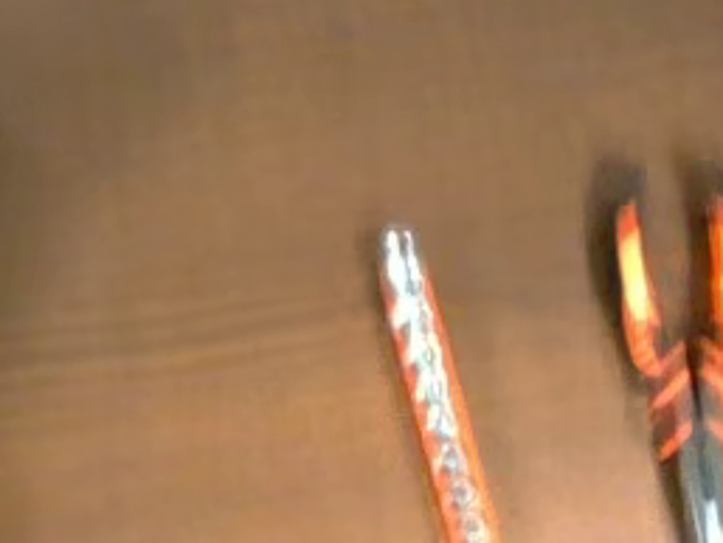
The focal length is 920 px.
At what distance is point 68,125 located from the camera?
379mm

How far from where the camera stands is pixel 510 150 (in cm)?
36.7

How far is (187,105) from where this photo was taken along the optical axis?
37.8 cm

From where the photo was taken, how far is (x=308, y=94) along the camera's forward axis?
1.235ft

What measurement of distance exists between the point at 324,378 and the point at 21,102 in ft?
0.558

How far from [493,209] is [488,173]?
0.015m

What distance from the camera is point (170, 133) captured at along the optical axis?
376mm

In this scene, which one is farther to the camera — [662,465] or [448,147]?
[448,147]

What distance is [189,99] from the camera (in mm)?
379

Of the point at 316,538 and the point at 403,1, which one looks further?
the point at 403,1

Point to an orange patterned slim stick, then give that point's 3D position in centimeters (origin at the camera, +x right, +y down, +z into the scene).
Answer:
[443,431], at (3.1, 6.0, 34.4)

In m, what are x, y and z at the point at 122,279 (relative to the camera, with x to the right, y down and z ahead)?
(-0.093, 0.003, 0.364)

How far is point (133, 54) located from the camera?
38.4 cm

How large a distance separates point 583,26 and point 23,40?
0.234 meters

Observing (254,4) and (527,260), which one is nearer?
(527,260)

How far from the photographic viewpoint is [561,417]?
34.4 cm

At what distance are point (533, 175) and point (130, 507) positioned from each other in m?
0.200

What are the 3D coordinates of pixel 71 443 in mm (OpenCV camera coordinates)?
(-109, 65, 352)
